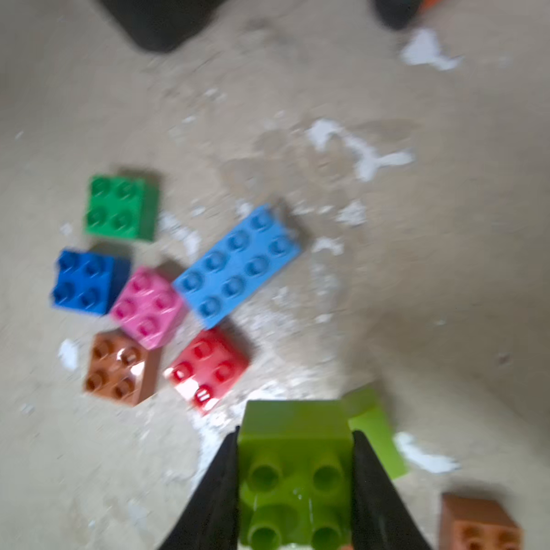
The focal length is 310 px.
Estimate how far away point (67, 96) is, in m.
0.199
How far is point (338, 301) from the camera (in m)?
0.179
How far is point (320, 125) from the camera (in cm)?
18.3
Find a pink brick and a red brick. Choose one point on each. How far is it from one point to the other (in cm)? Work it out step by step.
Pink brick: pixel (147, 307), depth: about 16.8 cm
Red brick: pixel (208, 369), depth: about 16.4 cm
Difference across the image: about 4.6 cm
Depth difference = 16.8 - 16.4 = 0.4 cm
Straight-line distance = sqrt(difference across the image^2 + depth difference^2) = sqrt(4.6^2 + 0.4^2) = 4.6 cm
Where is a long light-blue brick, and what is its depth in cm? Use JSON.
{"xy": [236, 267], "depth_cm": 16.4}
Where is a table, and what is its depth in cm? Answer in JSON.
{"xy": [519, 239], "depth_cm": 17.1}
